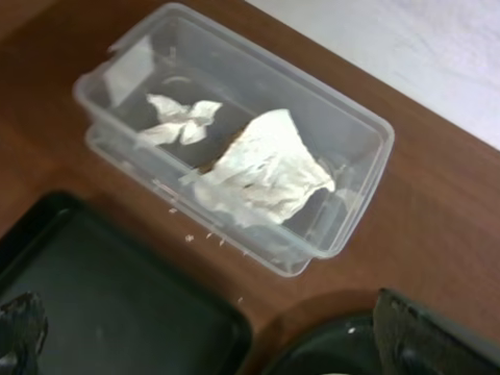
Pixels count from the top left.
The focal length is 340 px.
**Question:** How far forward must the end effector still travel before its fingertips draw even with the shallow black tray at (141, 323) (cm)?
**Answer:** Approximately 19.2 cm.

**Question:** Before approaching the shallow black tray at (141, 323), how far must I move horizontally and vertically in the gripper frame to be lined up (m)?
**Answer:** 0.077 m to the left / 0.219 m down.

